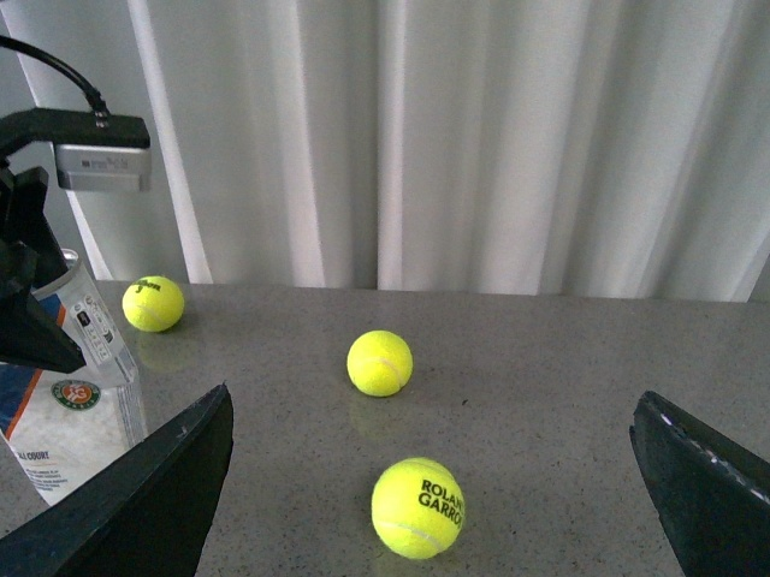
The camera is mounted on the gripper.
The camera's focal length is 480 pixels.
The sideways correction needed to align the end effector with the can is 7.7 inches to the left.
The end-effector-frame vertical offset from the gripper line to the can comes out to 5.4 inches down.
